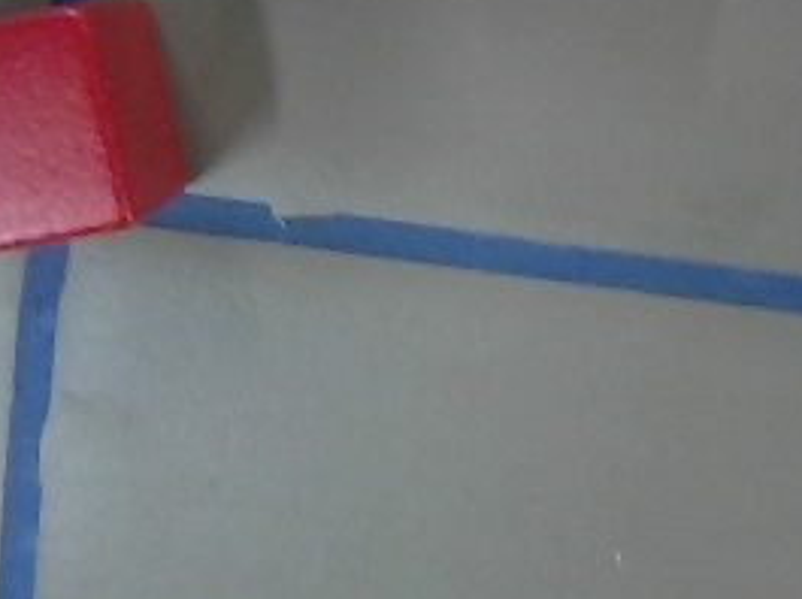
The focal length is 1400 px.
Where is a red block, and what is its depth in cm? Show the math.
Position in the image: (25, 125)
Edges: (7, 20), (51, 239)
Size in pixels = √((51 − 7)² + (239 − 20)²) = 223 px
Actual size ≈ 4.8 cm
Distance from the camera = focal length × actual size ÷ size in pixels = 1400 × 4.8 ÷ 223 = 30.1 cm
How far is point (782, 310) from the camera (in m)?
0.354
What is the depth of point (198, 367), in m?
0.357
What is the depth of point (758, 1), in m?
0.343
